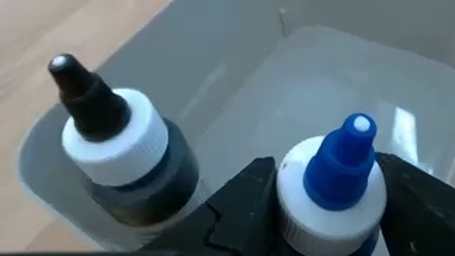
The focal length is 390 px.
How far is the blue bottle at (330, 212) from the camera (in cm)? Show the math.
True size ≈ 2.2 cm
Edge pixels: (281, 207), (380, 217)
Size in the image = √((380 - 281)² + (217 - 207)²) = 100 px
Distance from the camera = focal length · true size / size in the image = 390 · 2.2 / 100 = 8.6 cm
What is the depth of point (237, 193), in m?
0.080
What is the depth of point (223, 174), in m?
0.200
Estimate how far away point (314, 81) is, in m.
0.228
